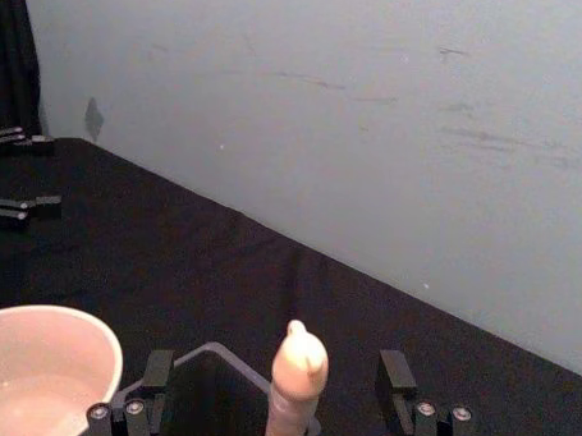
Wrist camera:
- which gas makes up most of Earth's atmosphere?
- nitrogen
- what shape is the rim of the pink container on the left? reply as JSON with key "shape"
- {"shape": "round"}
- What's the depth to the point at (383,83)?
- 43.9 cm
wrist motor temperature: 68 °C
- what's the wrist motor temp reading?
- The wrist motor is at 68 °C.
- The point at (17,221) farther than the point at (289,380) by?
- 19.8 cm
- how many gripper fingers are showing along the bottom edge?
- two
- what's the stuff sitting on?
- a table covered in black cloth
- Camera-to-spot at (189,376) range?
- 21.5 cm
